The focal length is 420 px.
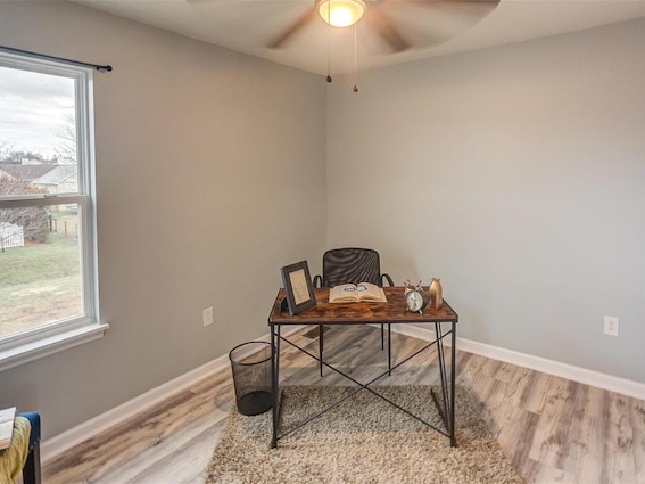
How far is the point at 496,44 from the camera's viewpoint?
2910 millimetres

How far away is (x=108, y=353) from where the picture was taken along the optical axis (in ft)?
7.78

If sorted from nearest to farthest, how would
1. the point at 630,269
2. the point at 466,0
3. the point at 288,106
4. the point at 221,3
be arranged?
1. the point at 466,0
2. the point at 221,3
3. the point at 630,269
4. the point at 288,106

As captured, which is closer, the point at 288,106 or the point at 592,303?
the point at 592,303

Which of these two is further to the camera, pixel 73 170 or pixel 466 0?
pixel 73 170

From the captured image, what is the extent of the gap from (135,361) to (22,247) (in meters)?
0.89

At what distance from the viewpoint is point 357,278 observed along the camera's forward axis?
10.5ft

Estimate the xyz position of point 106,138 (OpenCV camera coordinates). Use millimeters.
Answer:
(-1152, -552, 2254)

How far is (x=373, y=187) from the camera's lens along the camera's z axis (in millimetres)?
3682

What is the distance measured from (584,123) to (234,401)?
2787mm

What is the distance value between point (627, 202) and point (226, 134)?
2.59 m

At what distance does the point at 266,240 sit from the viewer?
3.37 meters

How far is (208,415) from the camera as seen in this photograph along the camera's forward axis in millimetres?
2460

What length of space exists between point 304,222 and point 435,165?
3.95 feet

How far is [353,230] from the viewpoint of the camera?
3864 millimetres

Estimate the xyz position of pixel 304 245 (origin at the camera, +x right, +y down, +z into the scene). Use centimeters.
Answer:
(-16, 3, 377)

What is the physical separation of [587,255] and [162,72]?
9.48 feet

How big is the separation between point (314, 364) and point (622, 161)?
239cm

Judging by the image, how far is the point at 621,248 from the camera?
2.62 meters

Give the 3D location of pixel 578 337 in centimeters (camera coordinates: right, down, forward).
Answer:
(172, 64, 284)

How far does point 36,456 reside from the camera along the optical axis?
1640mm

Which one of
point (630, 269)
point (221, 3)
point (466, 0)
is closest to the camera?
point (466, 0)

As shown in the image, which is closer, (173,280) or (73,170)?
(73,170)
